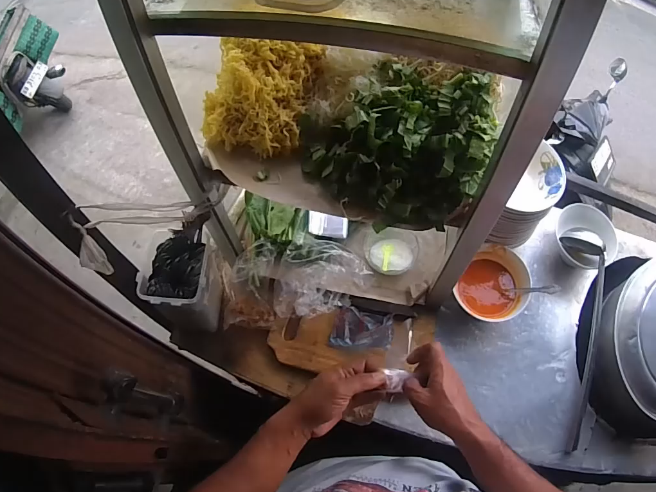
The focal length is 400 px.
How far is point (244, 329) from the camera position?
2.269ft

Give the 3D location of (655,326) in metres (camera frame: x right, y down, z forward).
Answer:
(0.588, 0.171, 0.530)

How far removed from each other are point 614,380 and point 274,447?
581 millimetres

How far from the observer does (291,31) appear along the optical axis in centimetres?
29.2

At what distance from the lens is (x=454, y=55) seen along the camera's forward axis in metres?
0.270

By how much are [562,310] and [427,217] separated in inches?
18.15

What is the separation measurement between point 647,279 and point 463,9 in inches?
24.96

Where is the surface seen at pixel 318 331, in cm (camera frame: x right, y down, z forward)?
(-1.8, 14.9, 67.8)

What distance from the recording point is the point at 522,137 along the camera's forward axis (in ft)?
0.952

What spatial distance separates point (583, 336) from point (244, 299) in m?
0.636

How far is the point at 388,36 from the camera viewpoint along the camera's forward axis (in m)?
0.278

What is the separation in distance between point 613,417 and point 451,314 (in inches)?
15.43

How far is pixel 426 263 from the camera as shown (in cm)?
70.7

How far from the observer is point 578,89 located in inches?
129.98

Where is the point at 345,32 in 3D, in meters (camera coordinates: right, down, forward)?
(0.013, -0.169, 0.283)

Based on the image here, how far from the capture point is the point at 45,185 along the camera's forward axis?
35.5cm

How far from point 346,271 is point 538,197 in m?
0.362

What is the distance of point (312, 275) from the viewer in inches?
26.43
